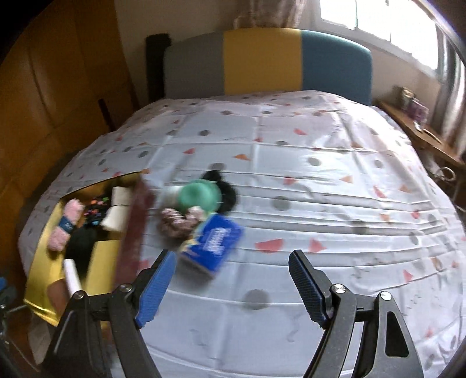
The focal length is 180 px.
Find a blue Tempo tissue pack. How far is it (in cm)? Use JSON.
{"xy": [211, 242], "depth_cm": 21.5}
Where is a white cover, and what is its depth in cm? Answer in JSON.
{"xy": [329, 181], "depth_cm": 30.1}
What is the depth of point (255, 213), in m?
0.271
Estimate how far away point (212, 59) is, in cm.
68.0
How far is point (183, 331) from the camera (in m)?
0.165
